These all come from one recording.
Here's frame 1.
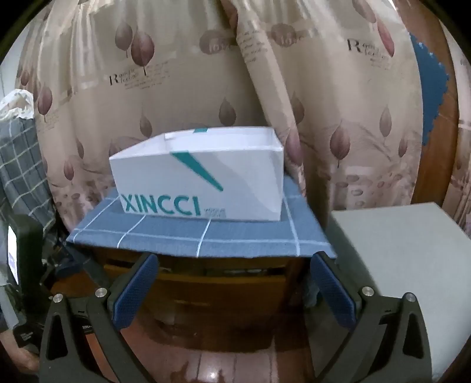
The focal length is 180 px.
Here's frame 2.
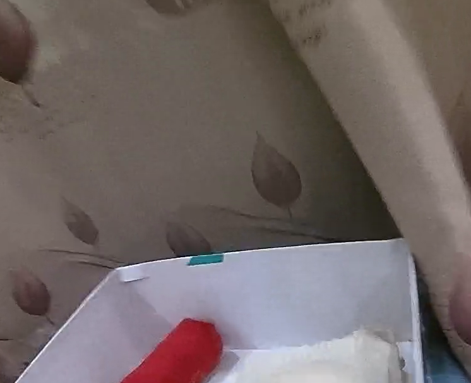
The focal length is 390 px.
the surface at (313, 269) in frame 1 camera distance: 0.098 m
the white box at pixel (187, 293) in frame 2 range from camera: 0.378 m
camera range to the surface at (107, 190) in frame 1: 0.578 m
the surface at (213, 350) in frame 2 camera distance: 0.354 m
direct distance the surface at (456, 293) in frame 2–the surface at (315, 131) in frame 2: 0.206 m
